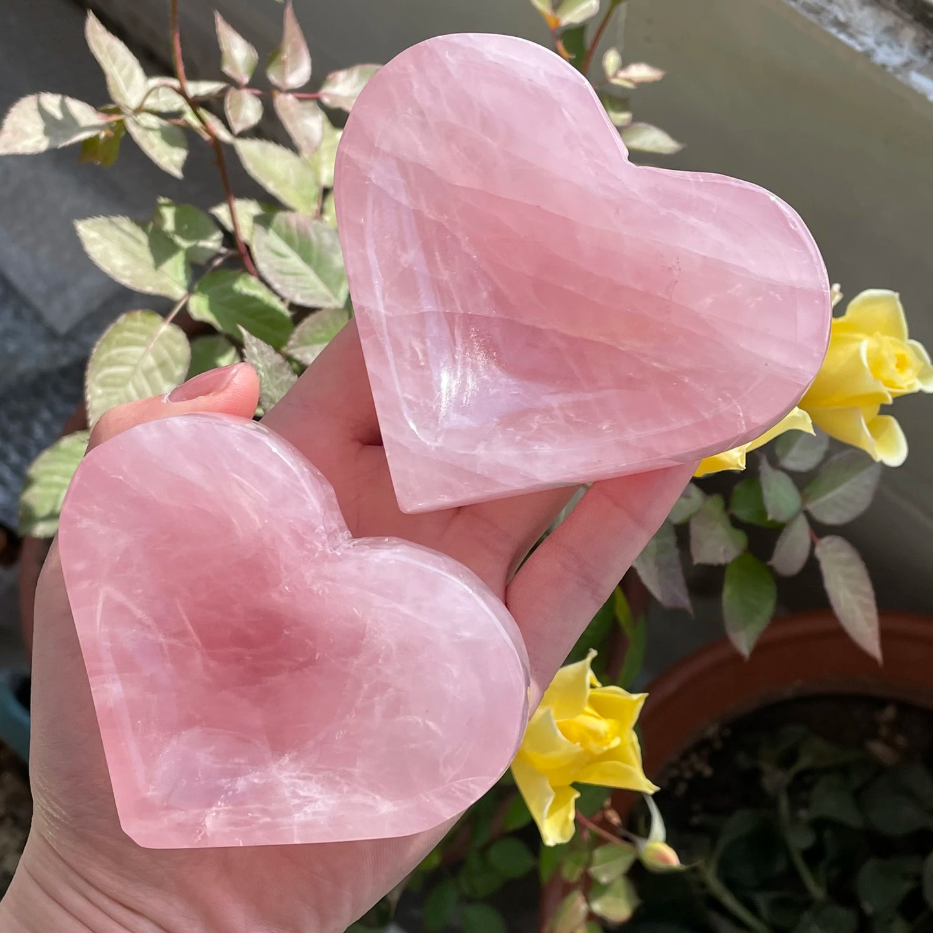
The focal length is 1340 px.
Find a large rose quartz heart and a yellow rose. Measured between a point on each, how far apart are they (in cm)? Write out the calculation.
Large rose quartz heart: pixel (556, 282), depth ≈ 31.5 cm
Yellow rose: pixel (578, 746), depth ≈ 31.6 cm
Gap in the image plane ≈ 10.9 cm
Depth gap = 31.6 - 31.5 = 0.1 cm
Distance = √(gap in the image plane² + depth gap²) = √(10.9² + 0.1²) = 10.9 cm
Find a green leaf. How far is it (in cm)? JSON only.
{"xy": [850, 591], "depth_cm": 37.1}
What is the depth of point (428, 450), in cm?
31.2
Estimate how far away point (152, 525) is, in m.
0.302
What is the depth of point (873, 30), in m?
0.374
